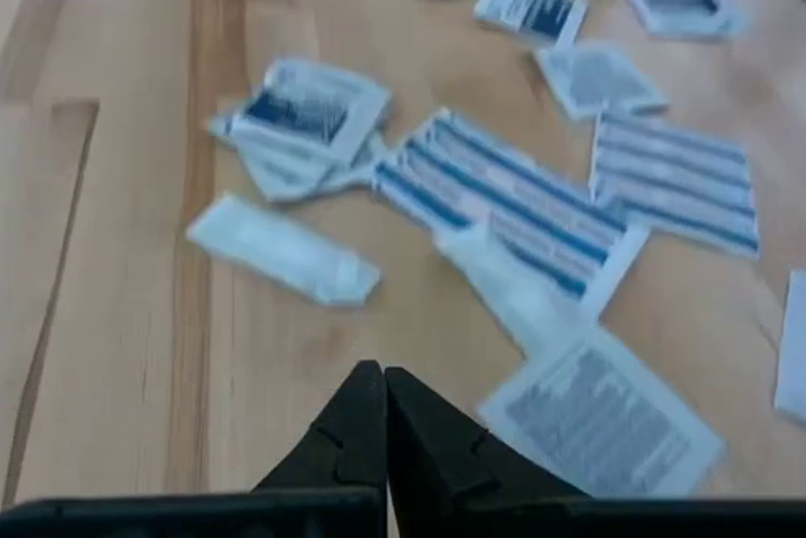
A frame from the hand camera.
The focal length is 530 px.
Is it accurate to tell a viewer of this photo that the thin white packet at (245, 234) sits on the right side of the alcohol pad packet at (669, 180)? -> no
Numbering the items starting from the image's left edge, which gets number 1, the thin white packet at (245, 234) or the alcohol pad packet at (669, 180)? -> the thin white packet
